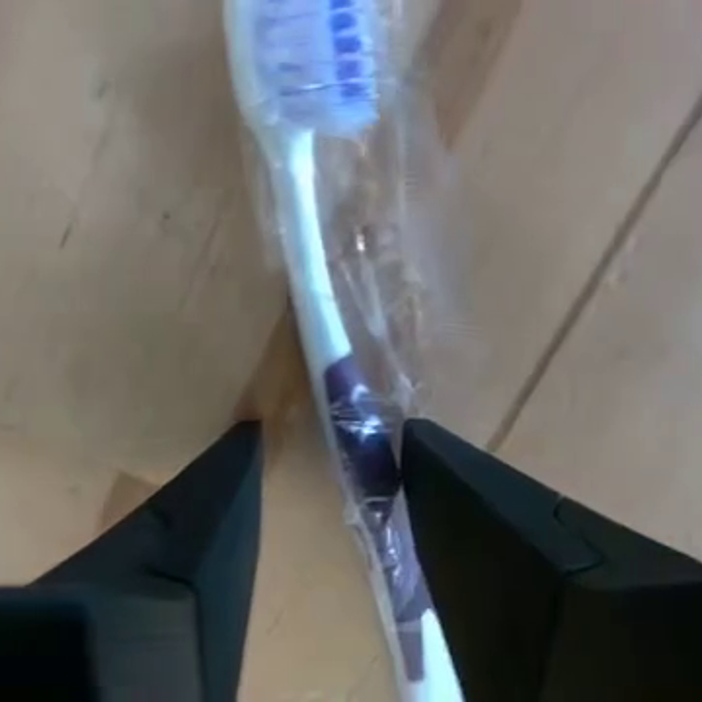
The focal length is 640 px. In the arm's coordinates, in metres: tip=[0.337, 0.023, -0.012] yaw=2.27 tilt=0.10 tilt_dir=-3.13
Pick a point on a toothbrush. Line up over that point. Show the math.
Toothbrush: pixel (307, 41)
Spot straight below the gripper: (344, 452)
Gap right in the image ≈ -0.008 m
Gap up in the image ≈ 0.063 m
Image right, in the arm's axes = (cos(yaw), sin(yaw)) = (cos(2.27), sin(2.27)) = (-0.644, 0.765)
Image up, in the arm's axes = (-sin(yaw), cos(yaw)) = (-0.765, -0.644)
Move = gap right × image right + gap up × image up = -0.008 × (-0.644, 0.765) + 0.063 × (-0.765, -0.644) = (-0.043, -0.047) m
Goal = tip + move = (0.337, 0.023) + (-0.043, -0.047) = (0.294, -0.024) m
Length of the move = √((-0.043)² + (-0.047)²) = 0.064 m
Lined up before the move (within 0.02 m)? 0.064 ≥ 0.02, so no
